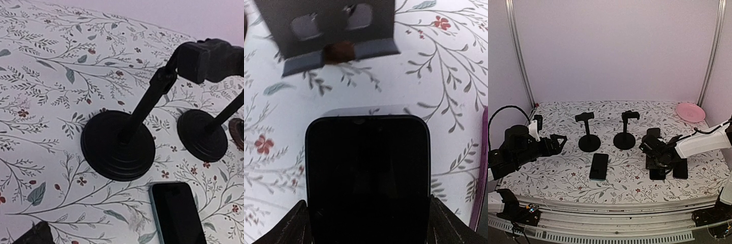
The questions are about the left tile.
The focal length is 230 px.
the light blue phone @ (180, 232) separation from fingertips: 8.8 in.
